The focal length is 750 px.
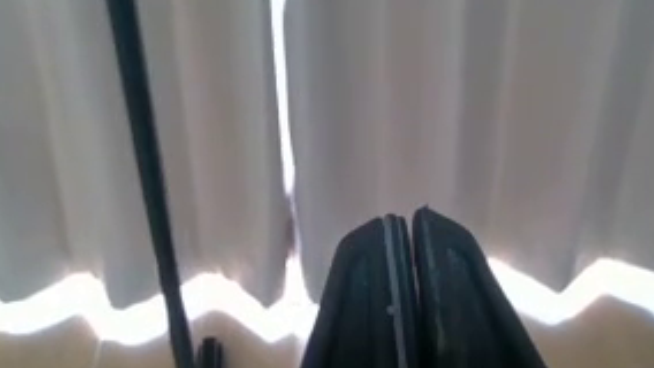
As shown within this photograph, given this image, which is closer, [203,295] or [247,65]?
[247,65]

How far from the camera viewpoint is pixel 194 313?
1148 millimetres

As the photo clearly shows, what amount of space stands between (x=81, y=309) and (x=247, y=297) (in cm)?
27.5

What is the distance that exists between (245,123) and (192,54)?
0.11 meters

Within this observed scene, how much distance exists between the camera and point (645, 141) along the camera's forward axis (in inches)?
40.22

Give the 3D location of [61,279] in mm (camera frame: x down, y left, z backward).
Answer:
(153, 422, -1175)

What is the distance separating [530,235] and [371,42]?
391 millimetres

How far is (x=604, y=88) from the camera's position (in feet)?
3.20

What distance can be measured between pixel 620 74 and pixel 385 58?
302 mm

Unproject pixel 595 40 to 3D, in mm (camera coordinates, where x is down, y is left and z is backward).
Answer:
(-177, -333, -941)

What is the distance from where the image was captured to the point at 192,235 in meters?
1.11

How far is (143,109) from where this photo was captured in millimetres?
684

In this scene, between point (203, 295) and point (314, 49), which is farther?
point (203, 295)

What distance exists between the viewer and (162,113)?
3.271ft

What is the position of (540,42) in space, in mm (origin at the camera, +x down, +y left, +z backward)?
(-174, -265, -947)

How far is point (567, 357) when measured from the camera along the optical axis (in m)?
1.06

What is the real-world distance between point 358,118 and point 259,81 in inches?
5.49

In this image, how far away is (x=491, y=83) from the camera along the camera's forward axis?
97.8 cm

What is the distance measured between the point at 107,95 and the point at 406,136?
395mm

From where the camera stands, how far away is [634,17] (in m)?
0.92
